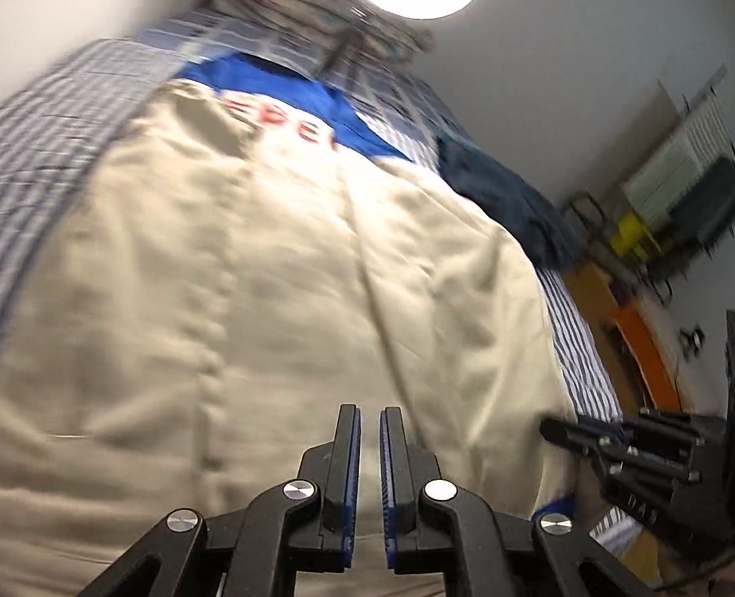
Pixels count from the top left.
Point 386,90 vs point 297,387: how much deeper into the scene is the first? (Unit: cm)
75 centimetres
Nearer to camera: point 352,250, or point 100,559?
Point 100,559
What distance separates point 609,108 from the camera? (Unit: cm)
171 centimetres
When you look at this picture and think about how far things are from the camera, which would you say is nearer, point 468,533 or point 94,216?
Point 468,533
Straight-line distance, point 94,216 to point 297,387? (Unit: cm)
18 centimetres
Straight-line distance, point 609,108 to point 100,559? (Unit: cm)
260 centimetres
